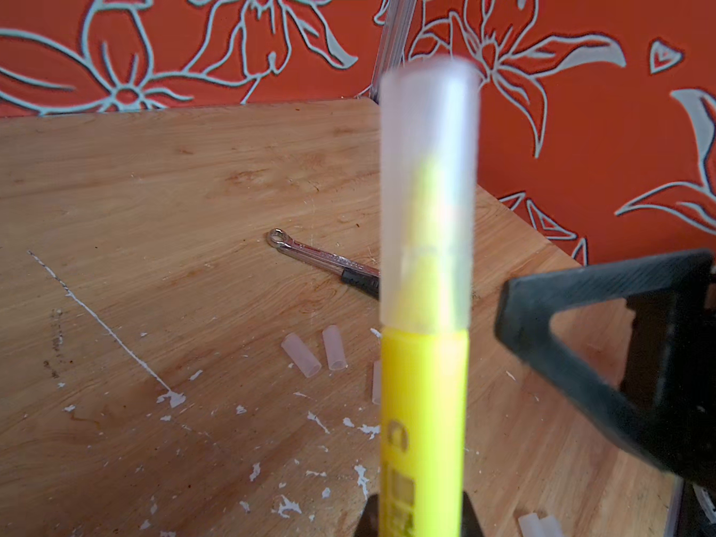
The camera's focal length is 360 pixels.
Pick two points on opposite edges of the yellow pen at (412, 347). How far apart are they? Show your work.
Actual span ≈ 1.4 cm
Edge pixels: (381, 347), (468, 348)
Span in the image = √((468 - 381)² + (348 - 347)²) = 87 px
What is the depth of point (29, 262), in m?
0.283
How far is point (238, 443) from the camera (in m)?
0.251
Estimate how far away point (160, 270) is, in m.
0.317
